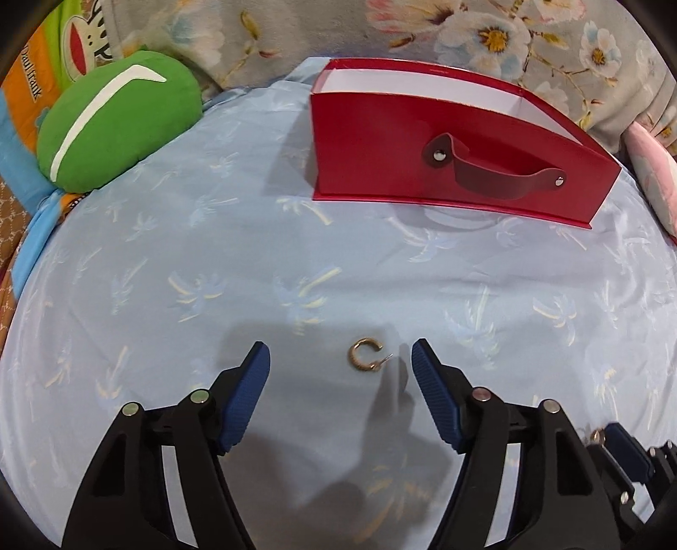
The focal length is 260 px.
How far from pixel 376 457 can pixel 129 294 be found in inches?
8.09

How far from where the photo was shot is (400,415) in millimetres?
113

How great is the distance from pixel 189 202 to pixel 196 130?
20.5 cm

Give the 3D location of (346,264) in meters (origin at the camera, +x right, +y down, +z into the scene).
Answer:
(0.005, -0.007, 0.170)

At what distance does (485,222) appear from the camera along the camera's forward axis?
194 millimetres

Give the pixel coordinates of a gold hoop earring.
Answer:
(363,354)

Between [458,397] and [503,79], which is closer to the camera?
[458,397]

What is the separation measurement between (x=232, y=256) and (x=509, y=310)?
0.637 ft

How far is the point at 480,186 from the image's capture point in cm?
15.9

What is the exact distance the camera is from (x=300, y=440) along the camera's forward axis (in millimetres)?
107

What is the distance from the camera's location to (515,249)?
176 mm

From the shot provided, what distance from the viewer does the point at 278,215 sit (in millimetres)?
201

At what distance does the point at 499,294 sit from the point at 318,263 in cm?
12.4

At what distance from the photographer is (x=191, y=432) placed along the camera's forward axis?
0.054 meters

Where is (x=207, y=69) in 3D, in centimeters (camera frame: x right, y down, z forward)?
(-26.4, -41.5, 35.4)

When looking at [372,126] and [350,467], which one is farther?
[372,126]

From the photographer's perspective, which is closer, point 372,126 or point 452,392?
point 452,392

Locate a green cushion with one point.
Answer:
(114,126)

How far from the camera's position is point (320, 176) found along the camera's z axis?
19.9 cm

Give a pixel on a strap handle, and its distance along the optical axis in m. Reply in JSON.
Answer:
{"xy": [444, 140], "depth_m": 0.155}
